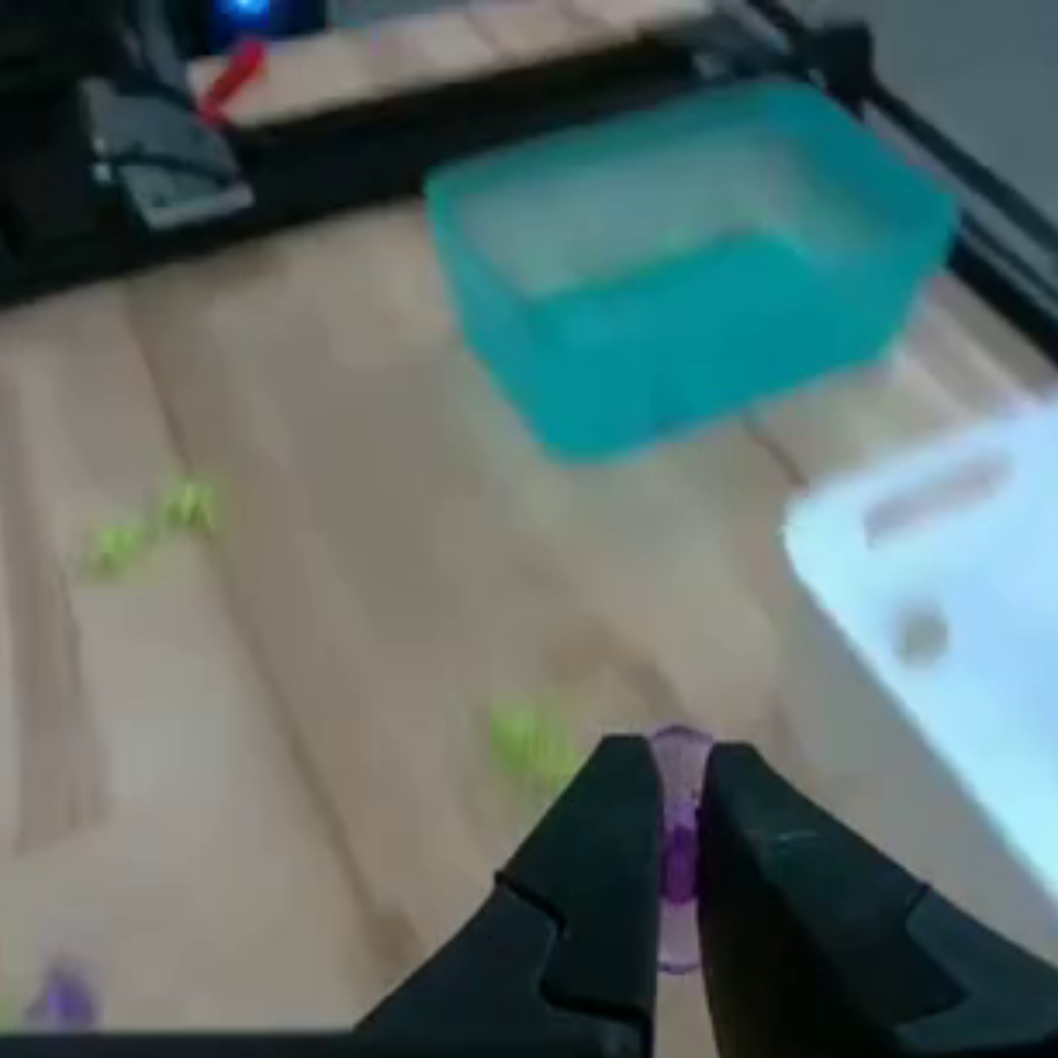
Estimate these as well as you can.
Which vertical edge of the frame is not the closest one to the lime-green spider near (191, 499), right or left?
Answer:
right
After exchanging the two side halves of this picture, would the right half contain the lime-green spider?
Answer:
yes
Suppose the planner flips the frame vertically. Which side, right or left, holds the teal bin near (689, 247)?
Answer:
right
